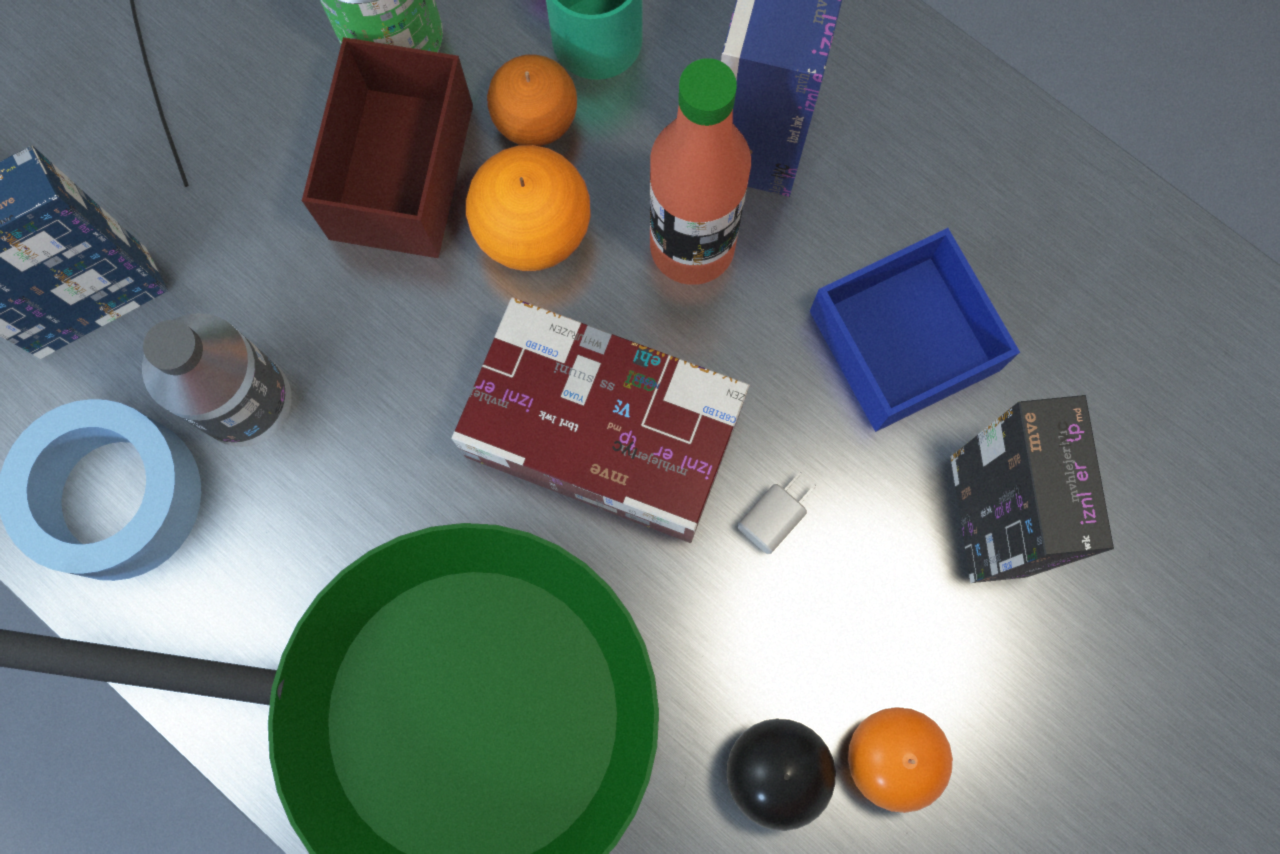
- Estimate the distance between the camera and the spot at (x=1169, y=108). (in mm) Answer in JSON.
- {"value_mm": 1915}
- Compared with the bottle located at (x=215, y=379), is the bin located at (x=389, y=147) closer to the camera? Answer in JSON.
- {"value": false}
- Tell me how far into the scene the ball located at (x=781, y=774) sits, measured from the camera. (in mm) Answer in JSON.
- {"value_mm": 728}
